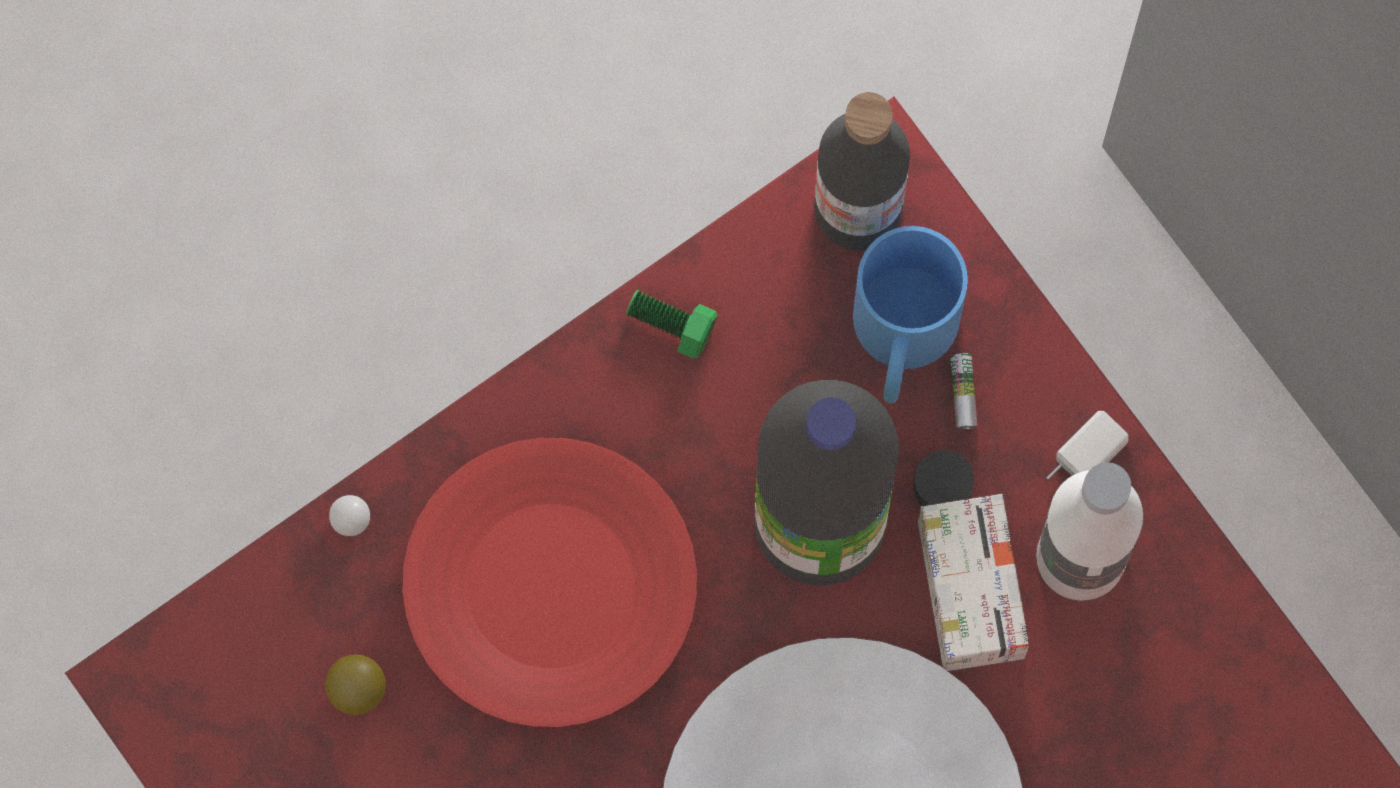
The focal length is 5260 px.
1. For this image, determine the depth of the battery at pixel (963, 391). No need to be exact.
12 ft
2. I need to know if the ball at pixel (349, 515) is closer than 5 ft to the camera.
no
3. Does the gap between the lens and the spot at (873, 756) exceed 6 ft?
yes
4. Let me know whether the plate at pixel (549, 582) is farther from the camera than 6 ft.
yes
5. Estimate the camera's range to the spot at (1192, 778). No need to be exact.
11 ft
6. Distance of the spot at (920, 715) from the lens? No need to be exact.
11 ft
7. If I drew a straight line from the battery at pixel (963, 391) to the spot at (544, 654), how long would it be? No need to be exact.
1 ft
